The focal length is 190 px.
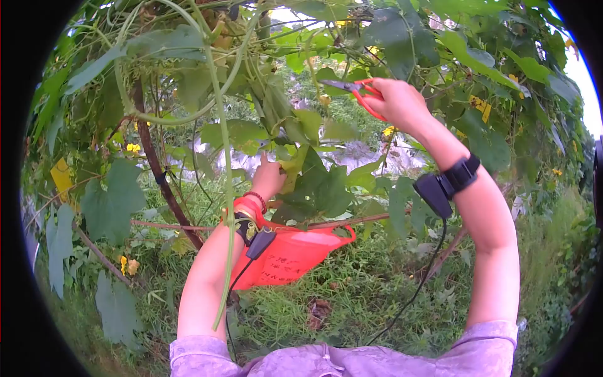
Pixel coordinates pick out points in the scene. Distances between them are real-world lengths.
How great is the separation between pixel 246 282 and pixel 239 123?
467 mm

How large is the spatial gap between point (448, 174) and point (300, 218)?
38.5cm

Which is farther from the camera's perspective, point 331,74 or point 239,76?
point 331,74

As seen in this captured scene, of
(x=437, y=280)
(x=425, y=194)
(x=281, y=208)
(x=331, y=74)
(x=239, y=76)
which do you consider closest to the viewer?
(x=425, y=194)

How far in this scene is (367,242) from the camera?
1.361m

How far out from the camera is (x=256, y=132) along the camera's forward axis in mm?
601

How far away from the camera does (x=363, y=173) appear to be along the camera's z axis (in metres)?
0.574

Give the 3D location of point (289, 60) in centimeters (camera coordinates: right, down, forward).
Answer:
(-8.0, -39.2, 52.1)

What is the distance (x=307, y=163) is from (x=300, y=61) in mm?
329

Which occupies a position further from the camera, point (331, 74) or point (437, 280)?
point (437, 280)

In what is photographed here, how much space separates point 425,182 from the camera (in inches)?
9.09

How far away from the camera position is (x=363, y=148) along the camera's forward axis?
291.8cm

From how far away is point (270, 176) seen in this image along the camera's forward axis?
0.416 m

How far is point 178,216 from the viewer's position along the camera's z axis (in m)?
0.488

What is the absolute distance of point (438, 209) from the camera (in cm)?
22.5

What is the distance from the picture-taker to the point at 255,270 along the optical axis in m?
0.445

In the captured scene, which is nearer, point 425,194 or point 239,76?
point 425,194

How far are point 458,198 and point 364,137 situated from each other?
2.532 m

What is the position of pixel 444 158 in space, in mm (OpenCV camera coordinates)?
(167, -33, 207)

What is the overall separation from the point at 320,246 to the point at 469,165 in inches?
16.80

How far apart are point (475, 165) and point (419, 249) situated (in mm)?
1314

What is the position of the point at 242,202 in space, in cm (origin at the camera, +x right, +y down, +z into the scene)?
(-13.6, 3.3, 34.5)

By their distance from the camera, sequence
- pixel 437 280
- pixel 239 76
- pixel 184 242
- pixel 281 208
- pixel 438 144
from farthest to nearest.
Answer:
pixel 437 280, pixel 184 242, pixel 281 208, pixel 239 76, pixel 438 144
